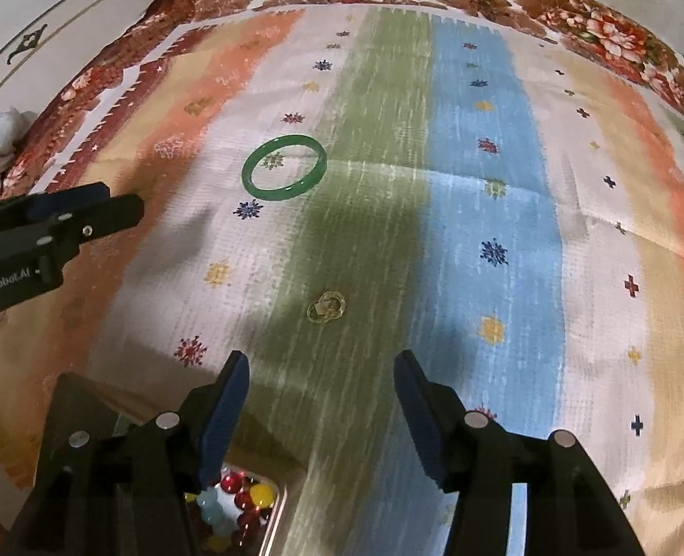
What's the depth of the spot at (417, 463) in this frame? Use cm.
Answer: 15.9 centimetres
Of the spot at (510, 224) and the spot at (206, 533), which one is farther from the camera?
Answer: The spot at (510, 224)
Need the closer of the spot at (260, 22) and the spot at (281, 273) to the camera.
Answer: The spot at (281, 273)
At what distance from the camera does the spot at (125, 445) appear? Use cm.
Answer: 6.1 centimetres
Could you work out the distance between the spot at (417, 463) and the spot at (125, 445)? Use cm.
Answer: 15.3 centimetres
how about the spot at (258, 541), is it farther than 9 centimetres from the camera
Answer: Yep
